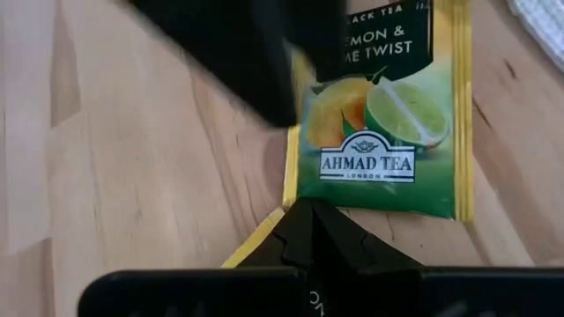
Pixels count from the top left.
**Question:** Judging from the image, how far is pixel column 493, row 107 from pixel column 305, row 33?
A) 8.7 inches
B) 2.4 inches
C) 4.6 inches
D) 16.5 inches
**Answer:** B) 2.4 inches

**Question:** Give me the depth of pixel column 381, row 143.
A) 3.7 inches
B) 2.3 inches
**Answer:** A) 3.7 inches

**Question:** Depth ordering question: pixel column 97, row 95 in front of pixel column 493, row 107 relative to the camera?
A) Yes
B) No
**Answer:** B) No

**Question:** Give me the direct distance from pixel column 356, row 46 to pixel column 403, row 94.
**Answer:** 1.0 inches

**Question:** depth of pixel column 484, row 14
A) 5.3 inches
B) 3.5 inches
**Answer:** B) 3.5 inches

